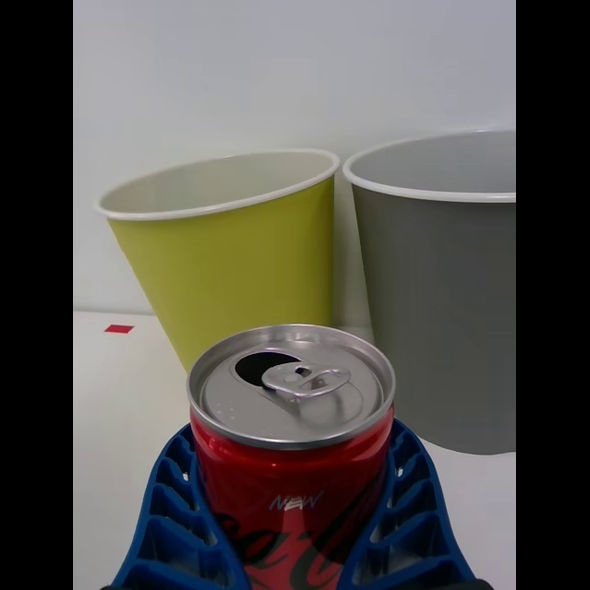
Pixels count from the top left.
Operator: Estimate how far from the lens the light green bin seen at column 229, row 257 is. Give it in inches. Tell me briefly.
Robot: Close to 10.0 in.
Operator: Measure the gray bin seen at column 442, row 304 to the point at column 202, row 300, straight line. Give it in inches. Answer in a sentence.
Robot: They're about 6.7 in apart.
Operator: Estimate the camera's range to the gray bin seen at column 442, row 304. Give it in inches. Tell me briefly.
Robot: Maybe 9.1 in.
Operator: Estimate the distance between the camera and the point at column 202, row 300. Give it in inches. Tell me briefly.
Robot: About 11.0 in from the camera.
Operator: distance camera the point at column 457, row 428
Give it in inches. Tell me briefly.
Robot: 11.6 in, roughly.
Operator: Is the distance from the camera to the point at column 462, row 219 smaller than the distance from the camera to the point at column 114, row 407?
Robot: yes
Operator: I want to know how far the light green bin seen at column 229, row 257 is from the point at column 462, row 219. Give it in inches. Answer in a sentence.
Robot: I get 5.8 in.
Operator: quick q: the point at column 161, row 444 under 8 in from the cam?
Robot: no
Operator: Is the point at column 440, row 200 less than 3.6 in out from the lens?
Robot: no
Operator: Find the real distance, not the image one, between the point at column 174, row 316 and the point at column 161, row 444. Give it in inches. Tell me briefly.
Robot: Roughly 5.8 in.
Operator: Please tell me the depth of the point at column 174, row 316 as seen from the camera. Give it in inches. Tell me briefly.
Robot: Estimated at 11.9 in.
